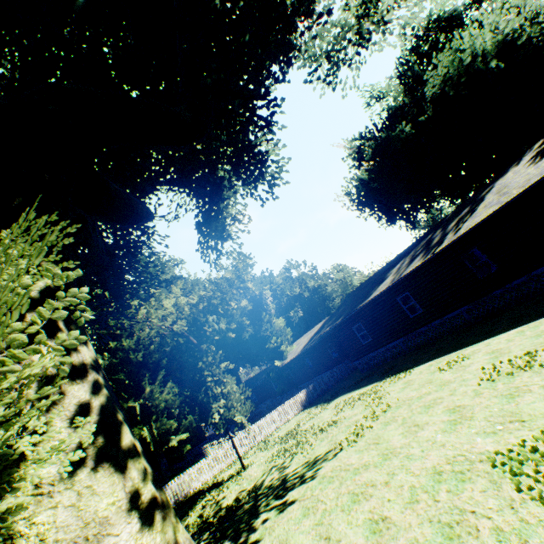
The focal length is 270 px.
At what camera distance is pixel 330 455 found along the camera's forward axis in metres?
9.68

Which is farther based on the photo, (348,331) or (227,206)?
(348,331)

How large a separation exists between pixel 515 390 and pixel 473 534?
4.23 metres

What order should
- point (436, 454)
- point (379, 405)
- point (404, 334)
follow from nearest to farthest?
1. point (436, 454)
2. point (379, 405)
3. point (404, 334)

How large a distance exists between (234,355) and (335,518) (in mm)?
35982

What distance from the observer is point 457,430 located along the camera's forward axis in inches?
248

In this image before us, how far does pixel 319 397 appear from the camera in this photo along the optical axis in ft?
80.9

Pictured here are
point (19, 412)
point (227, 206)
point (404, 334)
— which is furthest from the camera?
point (227, 206)

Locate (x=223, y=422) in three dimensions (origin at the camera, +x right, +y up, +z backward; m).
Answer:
(-2.57, -8.02, -14.55)

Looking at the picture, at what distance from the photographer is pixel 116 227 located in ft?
71.2

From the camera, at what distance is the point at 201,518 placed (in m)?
12.2

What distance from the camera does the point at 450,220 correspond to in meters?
18.6

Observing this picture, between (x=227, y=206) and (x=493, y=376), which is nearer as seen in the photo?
(x=493, y=376)

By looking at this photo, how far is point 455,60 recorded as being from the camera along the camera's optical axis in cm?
2316

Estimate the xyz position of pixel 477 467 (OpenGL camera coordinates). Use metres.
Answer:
(3.64, -3.46, -4.82)

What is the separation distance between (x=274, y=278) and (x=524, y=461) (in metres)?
43.7

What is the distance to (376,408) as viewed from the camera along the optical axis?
11492 millimetres

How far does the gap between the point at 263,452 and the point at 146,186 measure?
59.1 ft

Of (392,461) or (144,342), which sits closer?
(392,461)

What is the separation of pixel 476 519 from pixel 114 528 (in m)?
5.06

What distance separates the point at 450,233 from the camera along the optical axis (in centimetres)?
1614

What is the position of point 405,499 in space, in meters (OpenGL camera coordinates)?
(2.50, -4.28, -5.12)

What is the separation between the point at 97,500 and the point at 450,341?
1697 centimetres
